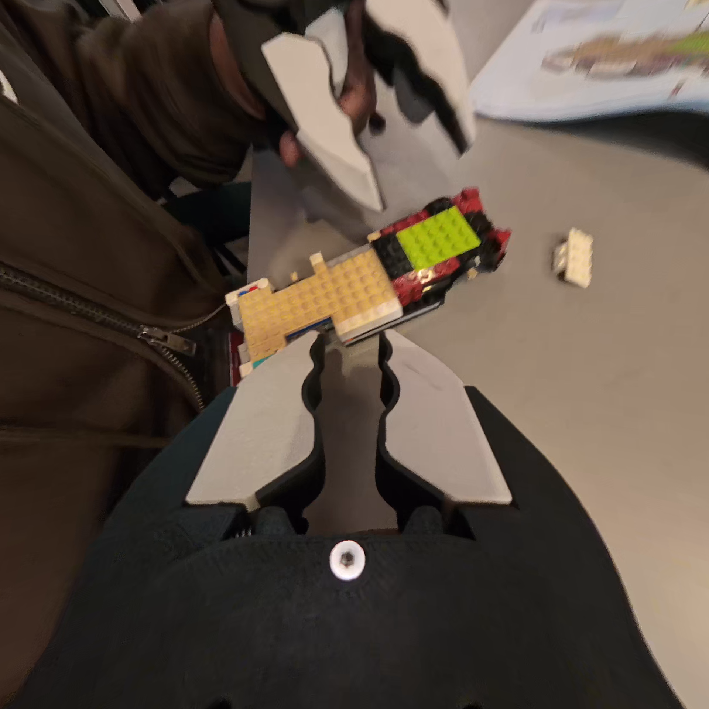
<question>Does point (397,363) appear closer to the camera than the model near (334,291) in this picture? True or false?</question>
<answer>True</answer>
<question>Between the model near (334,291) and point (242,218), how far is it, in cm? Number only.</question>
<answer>25.4</answer>
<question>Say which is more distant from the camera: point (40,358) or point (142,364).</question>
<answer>point (142,364)</answer>
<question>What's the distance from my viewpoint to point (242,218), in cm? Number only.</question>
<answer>36.7</answer>
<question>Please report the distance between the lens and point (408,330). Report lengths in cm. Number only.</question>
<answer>19.2</answer>
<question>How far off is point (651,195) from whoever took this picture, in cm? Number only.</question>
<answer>18.0</answer>
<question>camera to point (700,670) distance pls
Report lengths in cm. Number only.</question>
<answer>11.8</answer>
